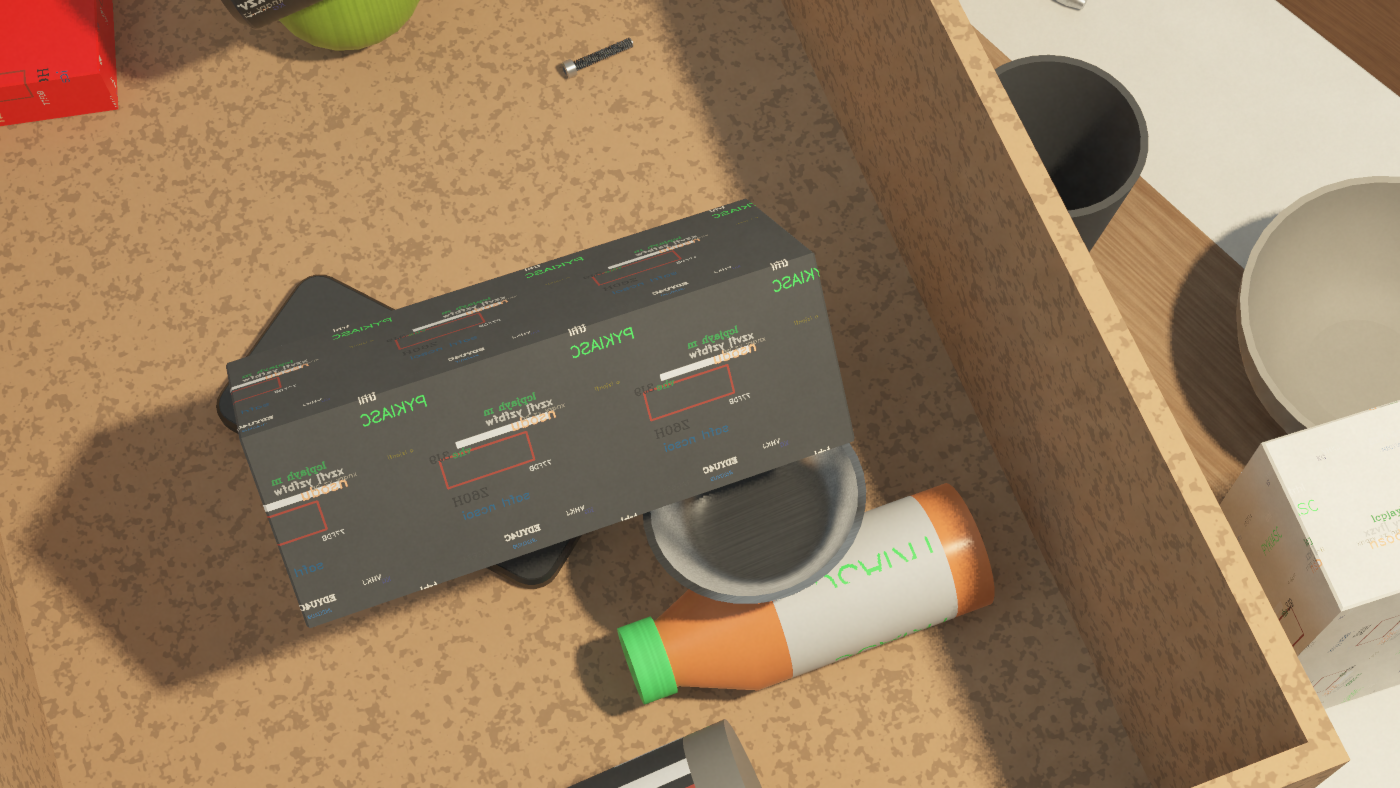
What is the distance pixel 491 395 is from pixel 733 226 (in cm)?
11.5

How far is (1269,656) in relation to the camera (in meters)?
0.580

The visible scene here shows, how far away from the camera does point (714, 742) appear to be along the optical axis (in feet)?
2.101

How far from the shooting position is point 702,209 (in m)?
0.833

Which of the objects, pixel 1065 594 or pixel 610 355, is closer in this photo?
pixel 610 355

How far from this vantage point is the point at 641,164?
2.762ft

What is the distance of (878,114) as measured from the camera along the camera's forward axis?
78.5 cm

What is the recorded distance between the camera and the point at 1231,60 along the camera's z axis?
86.5 centimetres

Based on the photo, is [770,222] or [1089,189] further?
[1089,189]

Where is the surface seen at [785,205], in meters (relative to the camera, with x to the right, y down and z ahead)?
(0.036, -0.080, 0.833)

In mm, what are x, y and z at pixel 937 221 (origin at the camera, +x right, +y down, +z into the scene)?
(92, -67, 756)

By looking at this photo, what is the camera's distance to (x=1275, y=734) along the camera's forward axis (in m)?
0.593

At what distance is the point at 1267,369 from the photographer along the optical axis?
2.588 feet

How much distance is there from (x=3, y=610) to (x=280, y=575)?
10.3 cm

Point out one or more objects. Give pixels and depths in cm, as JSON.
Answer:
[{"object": "bolt", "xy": [595, 57], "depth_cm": 85.7}, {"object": "bottle", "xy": [830, 619], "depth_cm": 71.3}]

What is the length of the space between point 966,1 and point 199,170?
0.346m

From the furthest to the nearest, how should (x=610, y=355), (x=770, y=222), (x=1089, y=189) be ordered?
(x=1089, y=189) → (x=770, y=222) → (x=610, y=355)

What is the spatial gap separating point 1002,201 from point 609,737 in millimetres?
250
